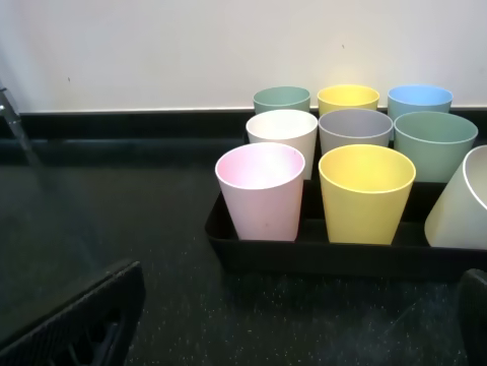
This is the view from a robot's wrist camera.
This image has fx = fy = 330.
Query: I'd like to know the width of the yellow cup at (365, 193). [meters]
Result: 0.064 meters
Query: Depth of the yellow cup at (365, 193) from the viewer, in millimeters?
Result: 227 millimeters
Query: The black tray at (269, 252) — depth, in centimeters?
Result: 27.0 centimeters
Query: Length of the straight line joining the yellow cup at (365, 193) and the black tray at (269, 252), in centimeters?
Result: 9.4 centimeters
